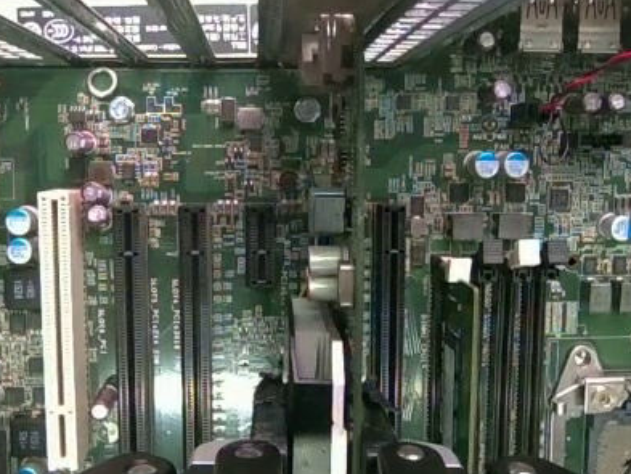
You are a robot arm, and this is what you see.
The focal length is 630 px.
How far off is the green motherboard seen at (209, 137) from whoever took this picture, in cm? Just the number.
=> 19.8
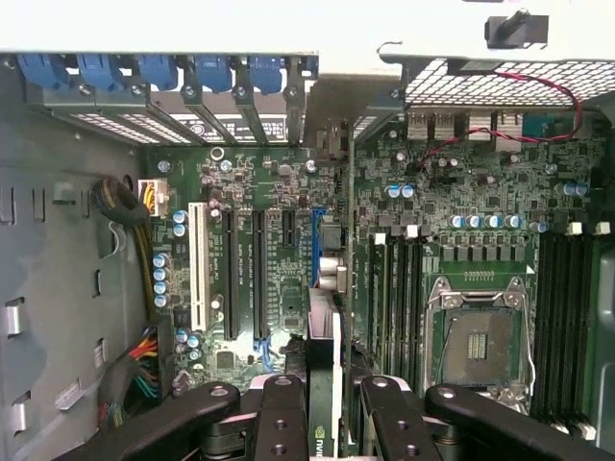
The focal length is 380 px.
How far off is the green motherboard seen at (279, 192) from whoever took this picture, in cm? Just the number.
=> 26.2
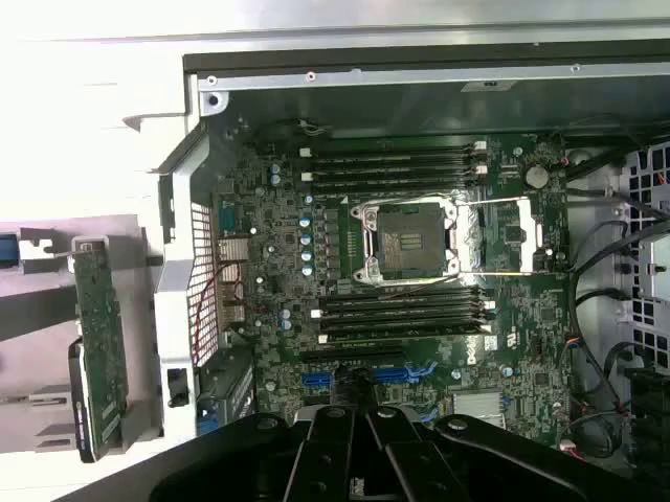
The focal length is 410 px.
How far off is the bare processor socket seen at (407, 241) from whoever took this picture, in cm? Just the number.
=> 35.9
